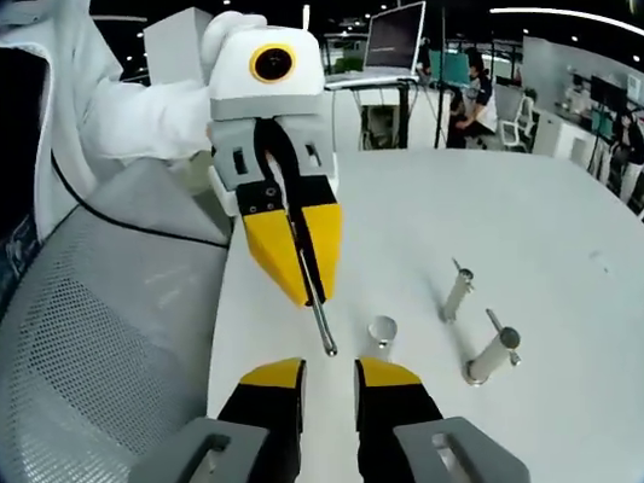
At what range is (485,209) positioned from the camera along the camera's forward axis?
0.37m

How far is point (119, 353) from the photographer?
158 millimetres

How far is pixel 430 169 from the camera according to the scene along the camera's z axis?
0.49 m

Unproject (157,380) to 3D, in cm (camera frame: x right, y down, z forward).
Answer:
(-15.6, 13.2, 18.1)

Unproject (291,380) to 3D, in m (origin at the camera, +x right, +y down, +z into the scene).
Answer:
(-0.011, 0.051, 0.085)

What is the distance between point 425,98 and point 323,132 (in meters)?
2.01

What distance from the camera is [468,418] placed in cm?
14.5

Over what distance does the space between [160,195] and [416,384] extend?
0.31 m

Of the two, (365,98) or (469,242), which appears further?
(365,98)

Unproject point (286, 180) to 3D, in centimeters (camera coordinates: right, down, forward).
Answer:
(-2.1, -3.7, 15.2)

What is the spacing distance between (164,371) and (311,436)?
0.16 meters

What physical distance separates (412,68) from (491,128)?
1829 mm

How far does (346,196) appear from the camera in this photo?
1.360ft

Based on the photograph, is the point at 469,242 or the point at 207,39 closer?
the point at 207,39

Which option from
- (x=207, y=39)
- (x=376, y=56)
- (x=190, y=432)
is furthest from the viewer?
(x=376, y=56)

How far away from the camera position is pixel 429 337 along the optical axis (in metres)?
0.21

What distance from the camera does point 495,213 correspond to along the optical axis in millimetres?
357

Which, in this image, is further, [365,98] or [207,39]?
[365,98]

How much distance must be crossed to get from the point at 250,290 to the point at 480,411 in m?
0.26

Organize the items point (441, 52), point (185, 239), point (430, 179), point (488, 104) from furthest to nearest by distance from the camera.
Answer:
point (488, 104) → point (441, 52) → point (430, 179) → point (185, 239)

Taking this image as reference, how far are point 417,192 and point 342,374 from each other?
327mm

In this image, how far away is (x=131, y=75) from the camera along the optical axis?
3.17 metres

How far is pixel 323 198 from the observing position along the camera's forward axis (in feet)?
0.44
